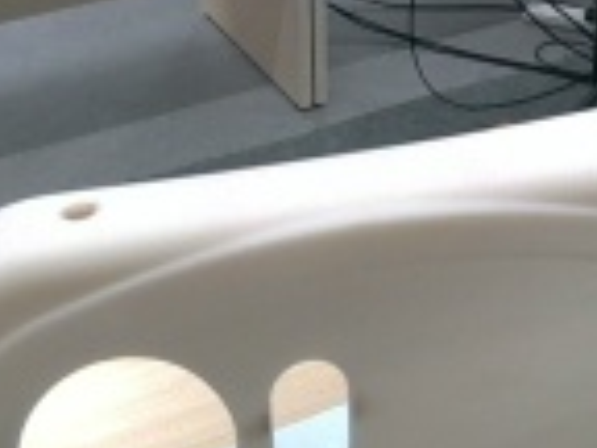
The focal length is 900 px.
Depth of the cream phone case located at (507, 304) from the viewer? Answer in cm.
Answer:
8.2 cm.
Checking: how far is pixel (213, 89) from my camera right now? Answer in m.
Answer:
1.947 m.
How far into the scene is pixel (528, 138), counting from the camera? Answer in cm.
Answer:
8.4 cm.
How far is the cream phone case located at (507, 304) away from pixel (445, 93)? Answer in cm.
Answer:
183.7 cm.
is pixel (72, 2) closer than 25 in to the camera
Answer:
No.
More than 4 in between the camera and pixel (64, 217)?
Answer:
No.
